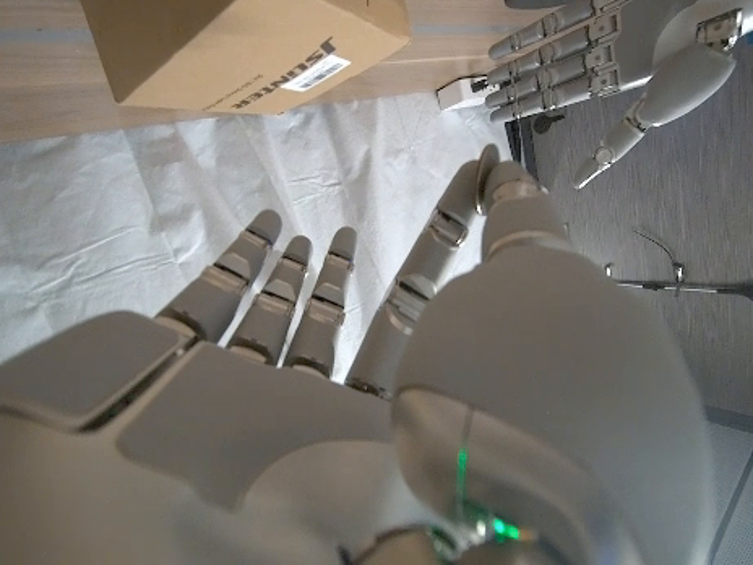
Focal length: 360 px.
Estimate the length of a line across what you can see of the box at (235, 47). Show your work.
Actual size ≈ 19.9 cm
Opposite edges: (96, 47), (403, 47)
Size in pixels = 403 - 96 = 307 px
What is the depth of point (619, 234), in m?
1.786
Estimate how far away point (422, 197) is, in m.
0.849
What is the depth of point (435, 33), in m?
0.513
